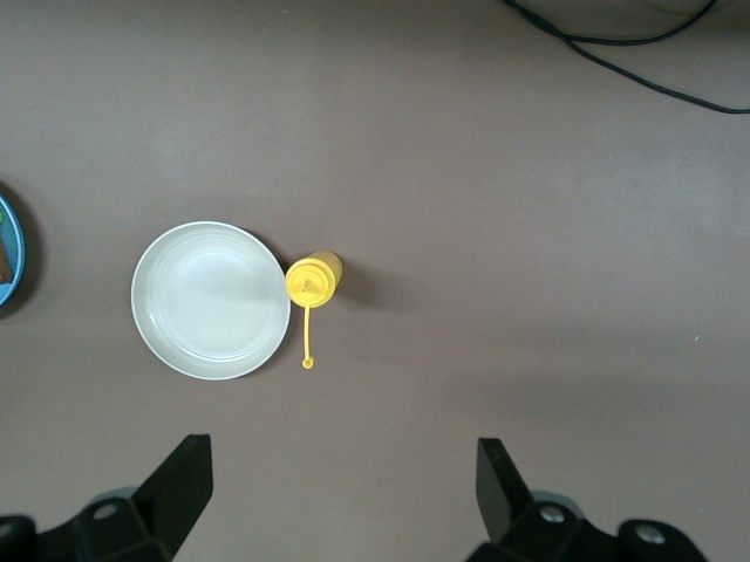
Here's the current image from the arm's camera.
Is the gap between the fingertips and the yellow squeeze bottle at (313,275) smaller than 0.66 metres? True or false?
True
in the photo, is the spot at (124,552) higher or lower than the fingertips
Lower
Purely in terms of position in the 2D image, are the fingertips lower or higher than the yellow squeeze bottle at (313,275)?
Lower
